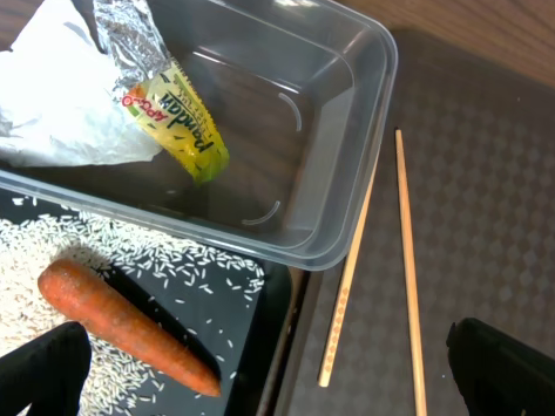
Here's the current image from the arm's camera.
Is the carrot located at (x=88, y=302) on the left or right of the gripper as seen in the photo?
left
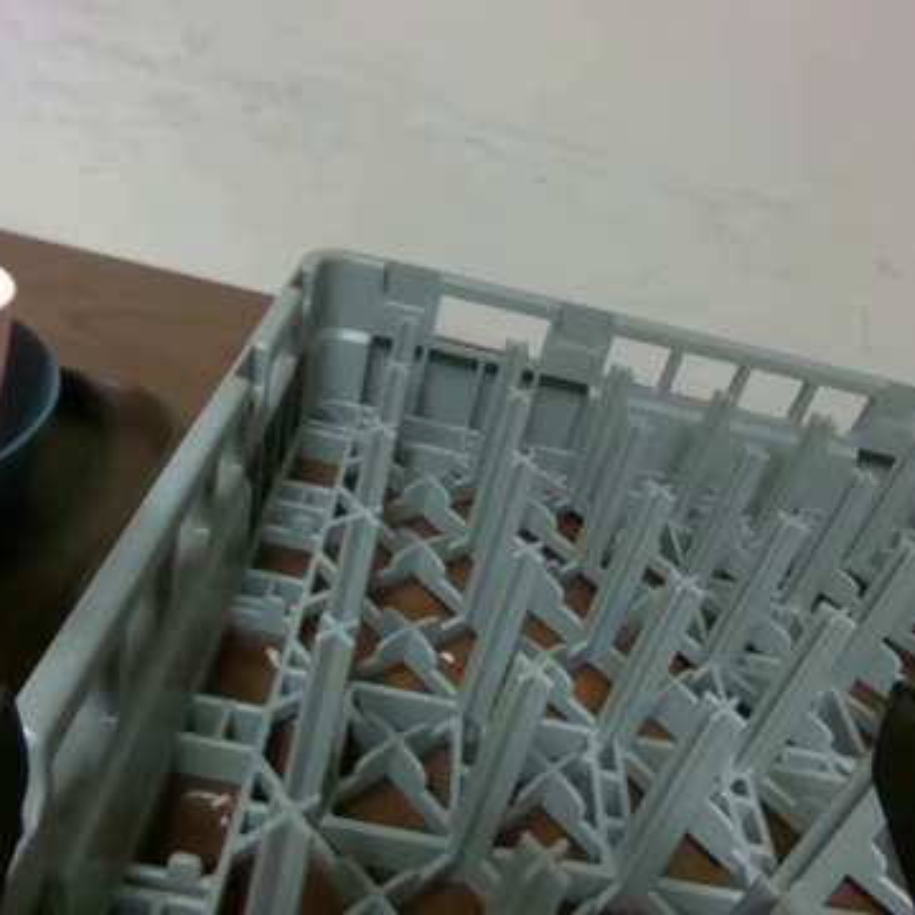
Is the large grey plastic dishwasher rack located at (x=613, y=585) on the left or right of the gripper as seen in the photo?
right
